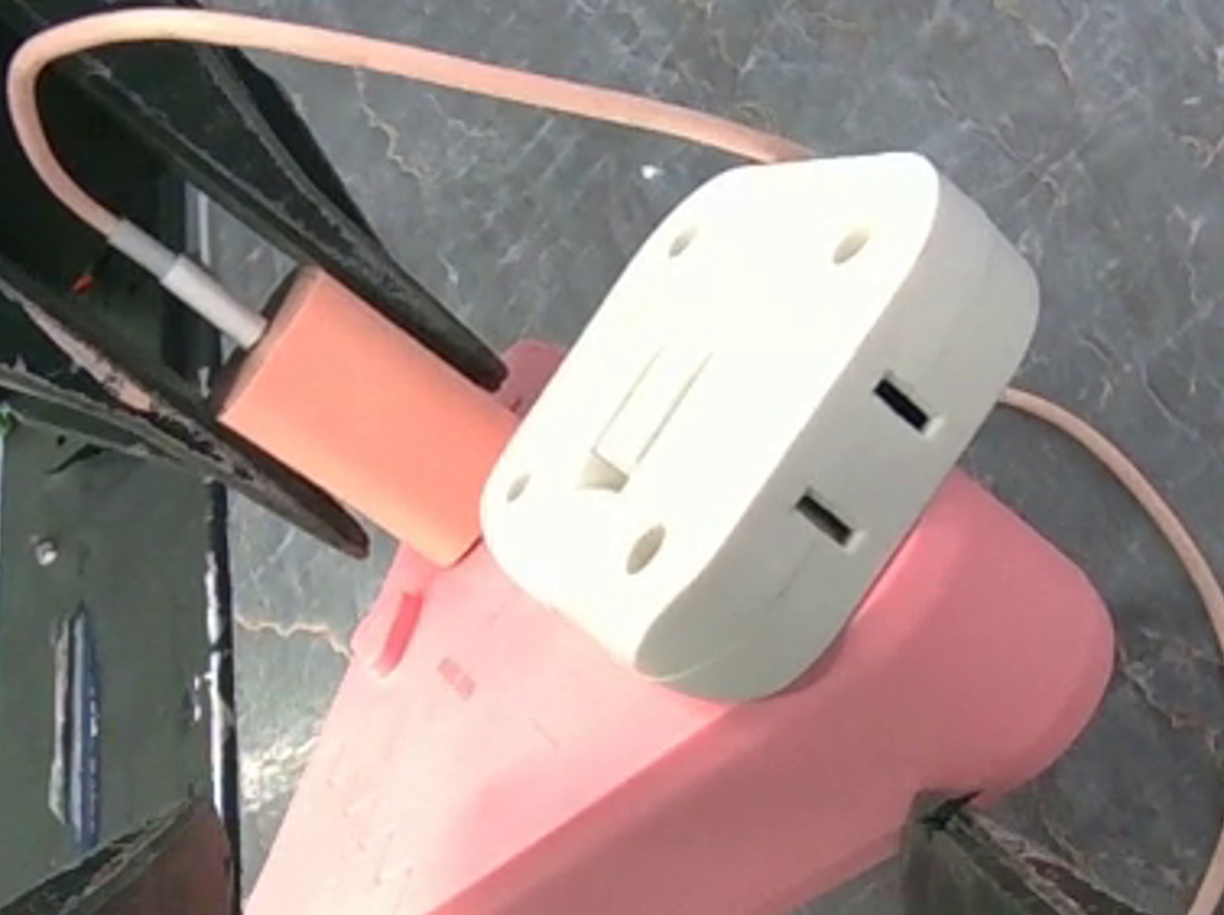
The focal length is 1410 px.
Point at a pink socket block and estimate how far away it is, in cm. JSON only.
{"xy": [560, 825], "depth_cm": 15.6}
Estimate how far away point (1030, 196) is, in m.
0.26
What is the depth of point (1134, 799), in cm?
22.0
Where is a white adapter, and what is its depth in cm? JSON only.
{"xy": [751, 423], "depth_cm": 13.1}
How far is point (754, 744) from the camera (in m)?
0.14
